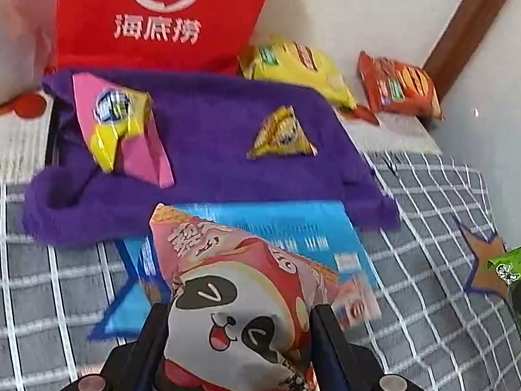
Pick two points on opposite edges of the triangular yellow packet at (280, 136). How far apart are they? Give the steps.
Actual size ≈ 5.5 cm
Edges: (279, 107), (282, 156)
Size in pixels = sqrt((282 - 279)^2 + (156 - 107)^2) = 49 px
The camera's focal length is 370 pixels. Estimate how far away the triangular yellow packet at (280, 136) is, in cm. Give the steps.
Distance from the camera = focal length * actual size / size in pixels = 370 * 5.5 / 49 = 41.5 cm
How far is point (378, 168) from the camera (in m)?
0.46
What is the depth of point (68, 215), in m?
0.26
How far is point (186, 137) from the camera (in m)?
0.39
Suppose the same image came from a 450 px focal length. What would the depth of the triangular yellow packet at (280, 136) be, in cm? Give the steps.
Distance from the camera = focal length * actual size / size in pixels = 450 * 5.5 / 49 = 50.5 cm
